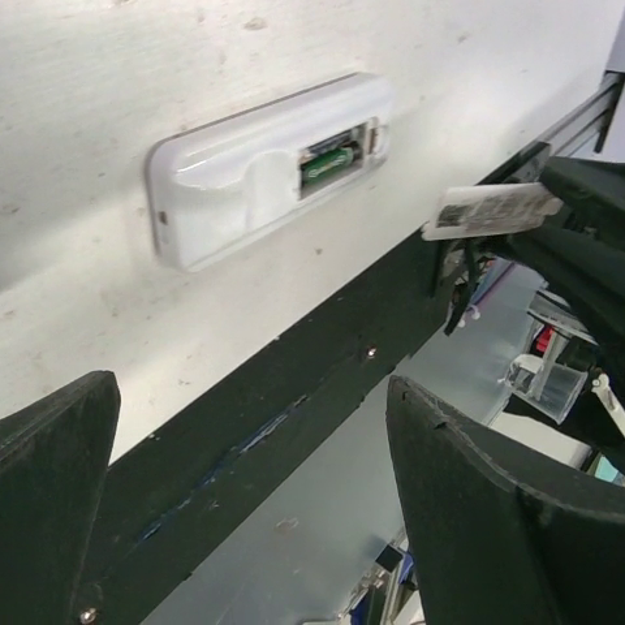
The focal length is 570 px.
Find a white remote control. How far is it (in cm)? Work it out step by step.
Pixel: (242, 176)
Endpoints: (252, 109), (290, 217)
Span in pixels = √((290 − 252)² + (217 − 109)²) = 114 px
Physical span ≈ 4.4 cm
Depth = focal length × physical span / span in pixels = 570 × 4.4 / 114 = 22.0 cm
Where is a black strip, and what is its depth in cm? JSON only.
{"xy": [294, 378], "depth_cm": 34.3}
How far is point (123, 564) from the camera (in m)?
0.284
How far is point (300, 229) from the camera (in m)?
0.279
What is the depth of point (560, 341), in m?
0.886
